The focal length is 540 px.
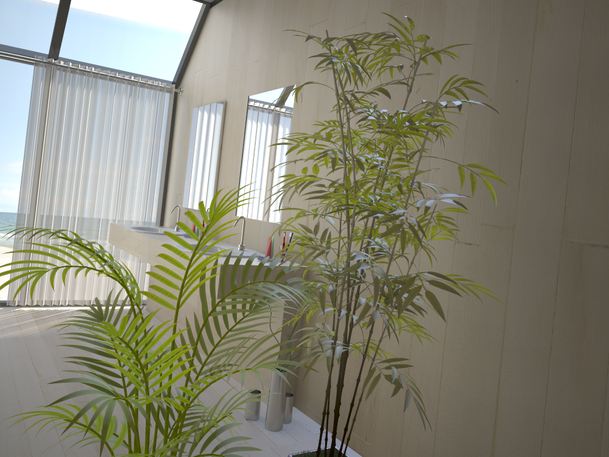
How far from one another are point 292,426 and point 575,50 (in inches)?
83.1

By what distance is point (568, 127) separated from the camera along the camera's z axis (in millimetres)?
1763

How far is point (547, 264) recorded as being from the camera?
5.92 feet

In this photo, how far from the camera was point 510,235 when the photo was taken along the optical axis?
1931mm

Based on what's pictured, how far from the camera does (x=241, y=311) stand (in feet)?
4.66

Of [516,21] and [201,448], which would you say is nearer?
[201,448]

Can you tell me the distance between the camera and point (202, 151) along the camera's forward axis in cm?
441

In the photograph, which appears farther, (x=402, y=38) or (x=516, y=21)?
(x=402, y=38)

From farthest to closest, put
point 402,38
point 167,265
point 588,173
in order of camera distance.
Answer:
point 167,265
point 402,38
point 588,173

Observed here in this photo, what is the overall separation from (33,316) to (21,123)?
1084cm

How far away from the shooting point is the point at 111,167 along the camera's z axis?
188 inches

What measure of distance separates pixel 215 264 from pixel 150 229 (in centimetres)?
315

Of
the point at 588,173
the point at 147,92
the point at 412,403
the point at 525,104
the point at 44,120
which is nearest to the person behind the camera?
the point at 588,173

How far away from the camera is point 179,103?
16.6ft

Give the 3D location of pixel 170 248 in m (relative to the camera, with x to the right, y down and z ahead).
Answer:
(-0.31, 0.05, 1.26)

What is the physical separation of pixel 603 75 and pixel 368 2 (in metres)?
1.38

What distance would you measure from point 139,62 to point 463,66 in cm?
1369

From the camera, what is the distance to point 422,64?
235cm

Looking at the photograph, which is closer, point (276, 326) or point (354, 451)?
point (354, 451)

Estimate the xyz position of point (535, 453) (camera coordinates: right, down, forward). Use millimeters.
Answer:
(755, 735, 1814)

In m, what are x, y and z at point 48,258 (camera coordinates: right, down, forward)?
(-2.16, 0.25, 4.57)

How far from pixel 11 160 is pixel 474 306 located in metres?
14.0

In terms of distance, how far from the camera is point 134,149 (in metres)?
4.90
